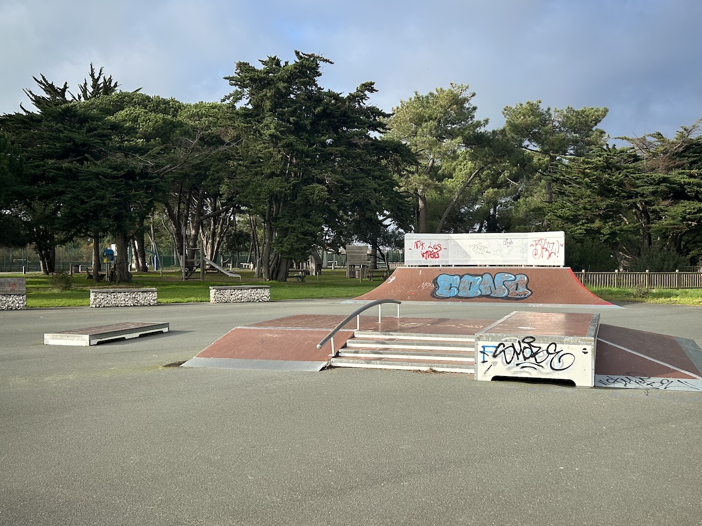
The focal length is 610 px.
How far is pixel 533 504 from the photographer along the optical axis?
4501 mm

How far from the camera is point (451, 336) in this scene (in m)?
10.8

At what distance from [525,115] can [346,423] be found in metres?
50.0

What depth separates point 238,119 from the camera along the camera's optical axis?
132 ft

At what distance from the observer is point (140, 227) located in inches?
1846

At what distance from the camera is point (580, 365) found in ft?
29.0

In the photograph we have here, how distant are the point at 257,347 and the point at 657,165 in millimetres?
36779

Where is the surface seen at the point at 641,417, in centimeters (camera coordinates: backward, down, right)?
(-702, 183, 344)

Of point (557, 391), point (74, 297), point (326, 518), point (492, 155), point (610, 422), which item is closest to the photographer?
point (326, 518)

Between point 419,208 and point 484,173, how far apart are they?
21.8 feet

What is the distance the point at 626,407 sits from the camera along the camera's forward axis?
7.53 m

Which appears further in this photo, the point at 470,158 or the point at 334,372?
the point at 470,158

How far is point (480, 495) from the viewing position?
4702 millimetres

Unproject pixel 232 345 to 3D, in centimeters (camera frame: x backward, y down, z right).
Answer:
(-1171, 157, -222)

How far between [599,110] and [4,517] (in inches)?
2329

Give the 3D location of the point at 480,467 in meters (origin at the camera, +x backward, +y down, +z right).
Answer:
(-5.35, 1.81, 1.15)

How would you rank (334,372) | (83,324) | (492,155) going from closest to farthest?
1. (334,372)
2. (83,324)
3. (492,155)

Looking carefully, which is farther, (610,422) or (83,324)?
(83,324)

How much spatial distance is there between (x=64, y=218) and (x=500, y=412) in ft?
102

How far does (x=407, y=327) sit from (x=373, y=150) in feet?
104

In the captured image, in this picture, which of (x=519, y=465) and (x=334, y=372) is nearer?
(x=519, y=465)

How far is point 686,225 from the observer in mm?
37069

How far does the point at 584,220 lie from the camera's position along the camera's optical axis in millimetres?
38808
